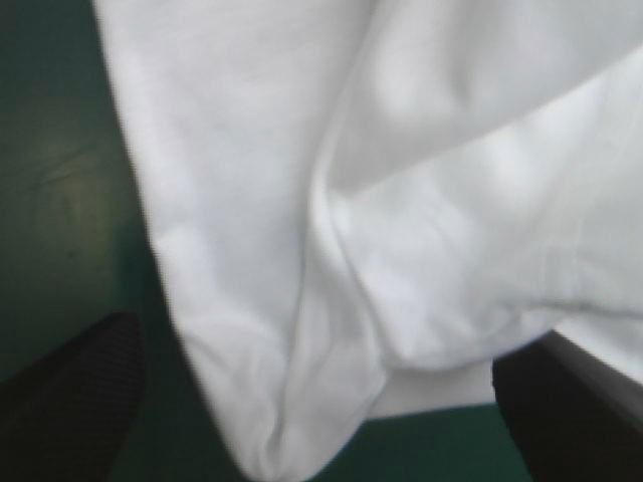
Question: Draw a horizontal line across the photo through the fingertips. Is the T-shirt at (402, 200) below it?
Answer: No.

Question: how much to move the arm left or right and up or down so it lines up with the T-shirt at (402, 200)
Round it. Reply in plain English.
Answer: Move the gripper 2 centimeters to the right and 3 centimeters up.

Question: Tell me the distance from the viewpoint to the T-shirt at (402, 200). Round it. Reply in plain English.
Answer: The depth is 11 centimeters.

